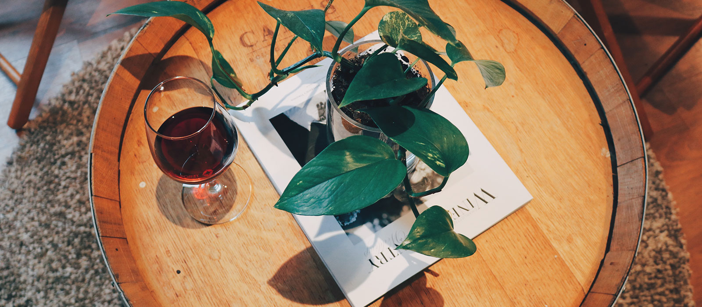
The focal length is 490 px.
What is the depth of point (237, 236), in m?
0.532
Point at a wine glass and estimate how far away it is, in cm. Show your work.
Pixel: (197, 148)
Opposite edges: (166, 80), (230, 219)
Size in the image = sqrt((230 - 166)^2 + (219 - 80)^2) = 153 px
Actual size ≈ 15.0 cm
Distance = focal length * actual size / size in the image = 490 * 15.0 / 153 = 48.0 cm
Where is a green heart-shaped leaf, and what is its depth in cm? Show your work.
Pixel: (344, 179)
Opposite edges: (275, 205), (395, 158)
Size in the image = sqrt((395 - 275)^2 + (205 - 158)^2) = 129 px
Actual size ≈ 9.7 cm
Distance = focal length * actual size / size in the image = 490 * 9.7 / 129 = 36.8 cm
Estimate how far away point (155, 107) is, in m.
0.472
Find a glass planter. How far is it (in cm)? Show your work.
Pixel: (352, 125)
Opposite edges: (333, 141), (392, 48)
Size in the image = sqrt((392 - 333)^2 + (141 - 48)^2) = 110 px
Actual size ≈ 11.1 cm
Distance = focal length * actual size / size in the image = 490 * 11.1 / 110 = 49.4 cm
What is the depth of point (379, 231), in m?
0.530
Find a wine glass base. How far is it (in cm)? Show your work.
Pixel: (219, 197)
Opposite edges: (187, 211), (251, 182)
Size in the image = sqrt((251 - 187)^2 + (211 - 182)^2) = 70 px
Actual size ≈ 7.9 cm
Distance = focal length * actual size / size in the image = 490 * 7.9 / 70 = 55.3 cm
